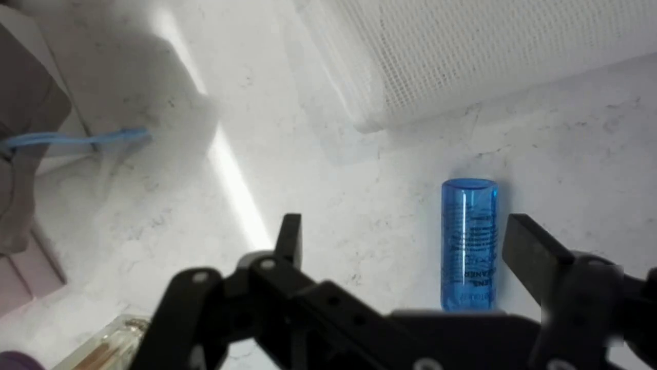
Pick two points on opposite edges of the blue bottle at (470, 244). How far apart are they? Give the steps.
True span ≈ 3.0 cm
Edges: (442, 244), (496, 245)
Span in the image = sqrt((496 - 442)^2 + (245 - 244)^2) = 54 px
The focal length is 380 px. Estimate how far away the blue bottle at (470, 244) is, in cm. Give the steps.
Distance = focal length * true span / span in the image = 380 * 3.0 / 54 = 21.1 cm
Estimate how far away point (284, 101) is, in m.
0.237
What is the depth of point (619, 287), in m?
0.105
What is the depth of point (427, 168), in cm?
23.6
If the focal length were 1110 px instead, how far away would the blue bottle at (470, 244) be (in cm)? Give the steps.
Distance = focal length * true span / span in the image = 1110 * 3.0 / 54 = 61.7 cm
